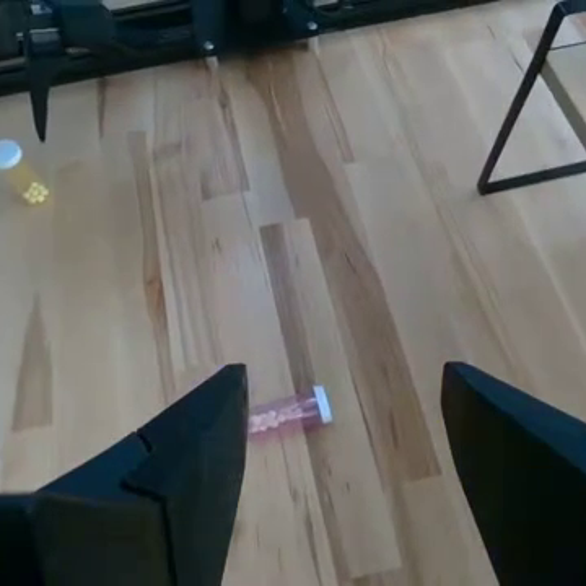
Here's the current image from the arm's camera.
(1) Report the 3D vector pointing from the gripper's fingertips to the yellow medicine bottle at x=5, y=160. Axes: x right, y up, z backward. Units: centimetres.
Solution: (-25.0, 12.6, -31.2)
